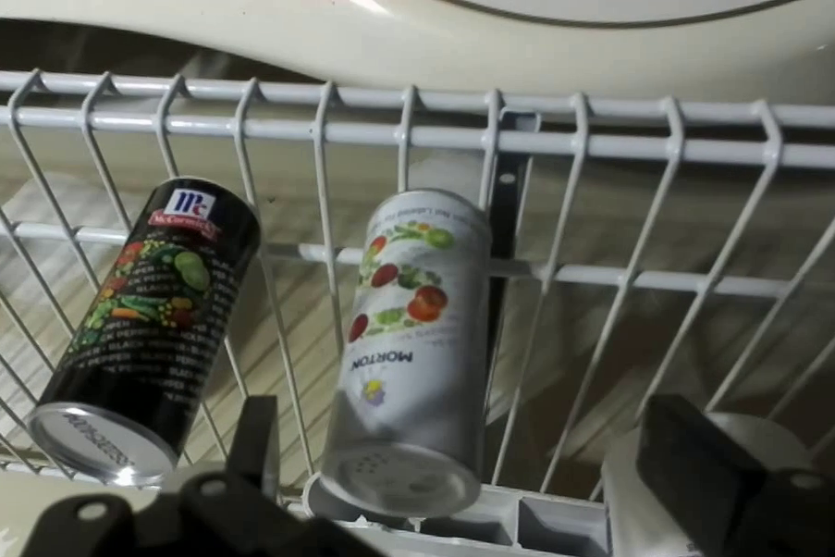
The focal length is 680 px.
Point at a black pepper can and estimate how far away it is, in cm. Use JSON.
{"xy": [147, 324], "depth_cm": 18.5}
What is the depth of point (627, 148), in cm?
18.9
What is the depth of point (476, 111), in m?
0.205
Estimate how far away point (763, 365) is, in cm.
25.7
